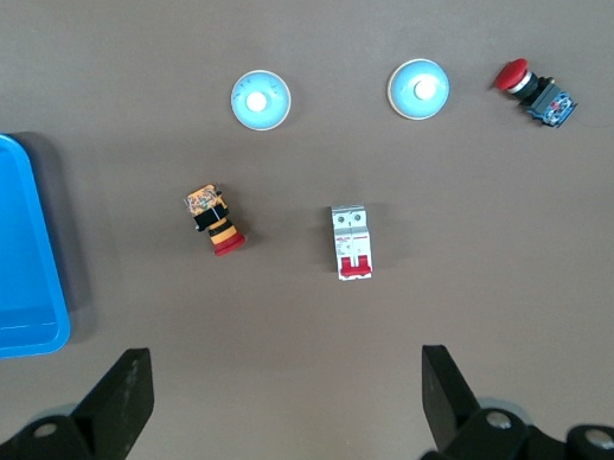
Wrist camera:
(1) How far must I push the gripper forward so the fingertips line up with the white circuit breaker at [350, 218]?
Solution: 32.5 centimeters
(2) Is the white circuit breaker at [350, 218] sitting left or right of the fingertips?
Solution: right
